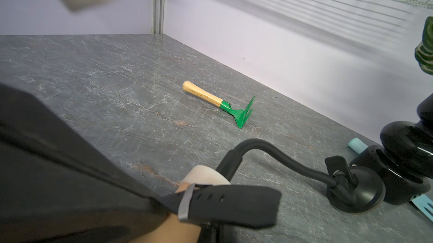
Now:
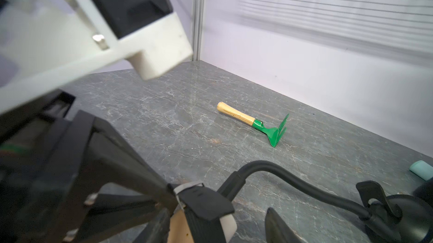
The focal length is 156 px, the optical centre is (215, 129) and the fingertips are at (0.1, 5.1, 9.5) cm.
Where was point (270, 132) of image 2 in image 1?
[237, 114]
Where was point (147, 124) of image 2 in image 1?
[97, 103]
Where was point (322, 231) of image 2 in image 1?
[281, 203]
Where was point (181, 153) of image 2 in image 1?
[141, 136]
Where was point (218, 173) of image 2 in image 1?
[184, 156]
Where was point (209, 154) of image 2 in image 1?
[174, 137]
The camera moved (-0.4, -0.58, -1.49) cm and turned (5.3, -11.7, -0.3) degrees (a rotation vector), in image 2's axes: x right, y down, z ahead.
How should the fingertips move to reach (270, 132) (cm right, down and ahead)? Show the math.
In image 1: (237, 114)
Lens distortion: small
With the camera's turn undone = (237, 114) rotated by (-5.3, 11.7, 0.3) degrees = (271, 128)
Disparity in y = 128 - 132 = -4 px, too small to triangulate
Estimated depth ≈ 33.3 cm
Right of the camera ≈ 11.8 cm
Down from the camera ≈ 0.5 cm
Offset = (right, down, depth) - fingertips = (11.8, 0.5, 33.3) - (0.1, 5.1, 9.5) = (11.7, -4.6, 23.8) cm
Would closing now pinch that exact spot? no
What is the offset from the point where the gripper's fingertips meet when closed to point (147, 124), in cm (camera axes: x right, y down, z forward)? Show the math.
In image 1: (97, 103)
Lens distortion: small
With the camera's turn undone = (97, 103) rotated by (-5.3, 11.7, 0.3) degrees = (142, 119)
Disparity in x = 142 - 147 = -5 px, too small to triangulate
Estimated depth ≈ 30.8 cm
Right of the camera = (x - centre x) × depth / focal length = (147 - 215) × 30.8 / 156 = -13.4 cm
Down from the camera = (y - centre y) × depth / focal length = (124 - 129) × 30.8 / 156 = -1.0 cm
Offset = (right, down, depth) - fingertips = (-13.4, -1.0, 30.8) - (0.1, 5.1, 9.5) = (-13.5, -6.1, 21.3) cm
Would closing now pinch that exact spot? no
